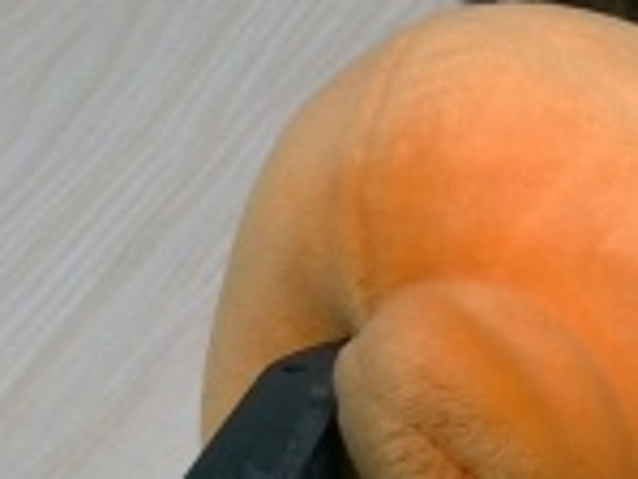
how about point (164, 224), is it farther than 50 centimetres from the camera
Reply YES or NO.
NO.
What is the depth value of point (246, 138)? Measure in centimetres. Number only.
30.7
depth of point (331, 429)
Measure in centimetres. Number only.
8.3
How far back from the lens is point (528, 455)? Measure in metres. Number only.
0.073
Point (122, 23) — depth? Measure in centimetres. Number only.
37.7
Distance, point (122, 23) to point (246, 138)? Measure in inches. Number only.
3.8
